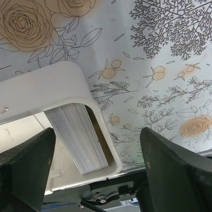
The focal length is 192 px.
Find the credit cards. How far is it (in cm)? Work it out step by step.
Location: (79, 134)
Edge pixels: (64, 144), (95, 130)
Apparent size = √((95 - 64)² + (144 - 130)²) = 34 px
Physical size ≈ 2.5 cm
Depth = focal length × physical size / apparent size = 192 × 2.5 / 34 = 14.1 cm
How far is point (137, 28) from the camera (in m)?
0.15
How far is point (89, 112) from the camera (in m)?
0.12
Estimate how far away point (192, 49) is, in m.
0.17
